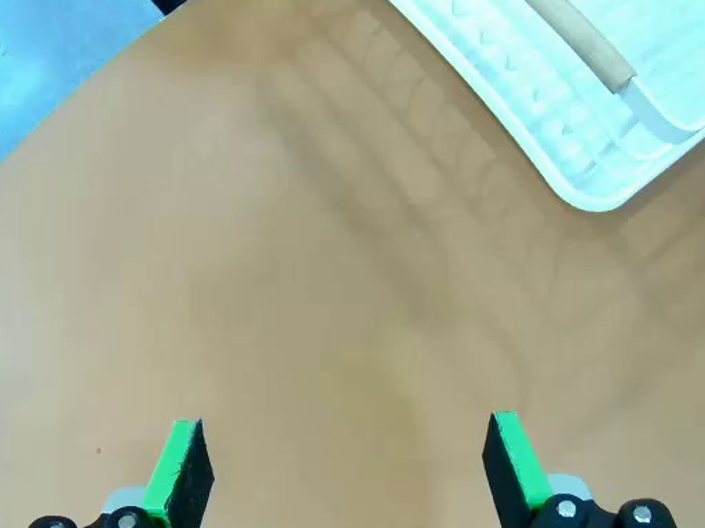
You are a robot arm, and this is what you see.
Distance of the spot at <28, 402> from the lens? 12.9 in
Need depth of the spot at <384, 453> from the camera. 11.5 in
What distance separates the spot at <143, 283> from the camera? 13.0 in
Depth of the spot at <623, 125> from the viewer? 11.8 in
